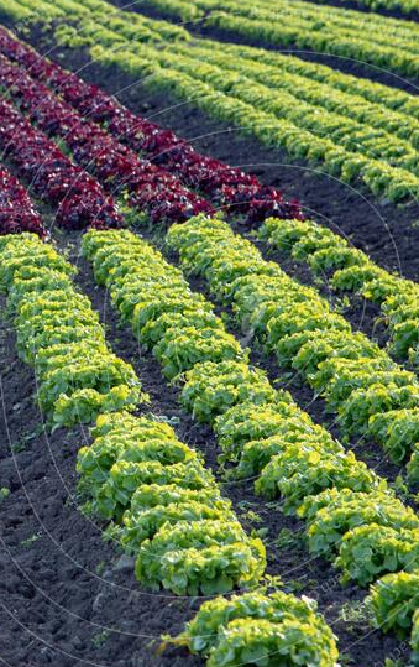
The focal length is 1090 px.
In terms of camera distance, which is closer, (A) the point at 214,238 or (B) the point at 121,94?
(A) the point at 214,238

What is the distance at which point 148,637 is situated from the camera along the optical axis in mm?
10457

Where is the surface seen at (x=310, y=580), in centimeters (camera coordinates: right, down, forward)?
(102, 248, 1087)

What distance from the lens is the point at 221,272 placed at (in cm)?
1837

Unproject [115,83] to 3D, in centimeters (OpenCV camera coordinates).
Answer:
(-289, -769, 3391)

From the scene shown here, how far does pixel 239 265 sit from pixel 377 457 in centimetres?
594

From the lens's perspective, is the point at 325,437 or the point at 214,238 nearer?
the point at 325,437

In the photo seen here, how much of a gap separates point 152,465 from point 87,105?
20058mm

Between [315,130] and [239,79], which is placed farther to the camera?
[239,79]

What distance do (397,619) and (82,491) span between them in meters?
4.71

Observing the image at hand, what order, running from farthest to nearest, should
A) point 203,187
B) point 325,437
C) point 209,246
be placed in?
point 203,187, point 209,246, point 325,437

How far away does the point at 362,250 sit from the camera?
805 inches

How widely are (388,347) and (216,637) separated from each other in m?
7.41

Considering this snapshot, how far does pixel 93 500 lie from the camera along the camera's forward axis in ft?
42.6

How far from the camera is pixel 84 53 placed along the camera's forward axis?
37849mm

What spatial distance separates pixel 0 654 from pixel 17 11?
126ft

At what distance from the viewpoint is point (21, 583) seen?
12.3 metres

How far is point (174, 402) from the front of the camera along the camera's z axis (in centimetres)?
1497

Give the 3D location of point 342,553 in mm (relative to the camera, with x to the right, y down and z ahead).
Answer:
(1309, 2159, 10622)

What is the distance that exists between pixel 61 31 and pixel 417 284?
85.7 ft

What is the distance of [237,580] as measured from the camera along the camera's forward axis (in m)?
10.5

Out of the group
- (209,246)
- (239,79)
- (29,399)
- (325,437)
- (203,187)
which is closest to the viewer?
(325,437)
